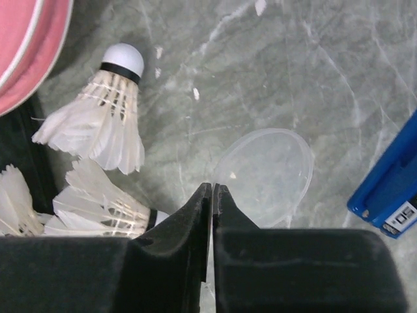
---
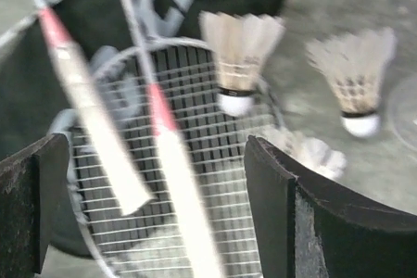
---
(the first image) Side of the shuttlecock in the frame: left.
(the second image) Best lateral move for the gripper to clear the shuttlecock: left.
